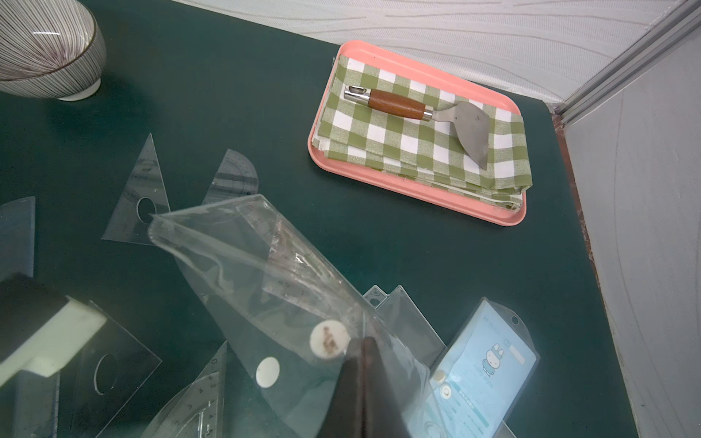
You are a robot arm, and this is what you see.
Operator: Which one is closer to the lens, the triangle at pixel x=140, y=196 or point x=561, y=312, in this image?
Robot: the triangle at pixel x=140, y=196
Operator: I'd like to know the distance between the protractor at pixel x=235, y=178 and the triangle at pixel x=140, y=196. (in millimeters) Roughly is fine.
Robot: 94 millimeters
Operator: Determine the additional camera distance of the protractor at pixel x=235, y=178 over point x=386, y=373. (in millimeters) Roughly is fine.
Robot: 212 millimeters
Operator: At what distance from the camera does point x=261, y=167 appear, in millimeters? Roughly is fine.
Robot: 300 millimeters
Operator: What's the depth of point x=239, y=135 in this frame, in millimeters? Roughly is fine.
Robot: 308 millimeters
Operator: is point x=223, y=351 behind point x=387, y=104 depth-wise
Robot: no
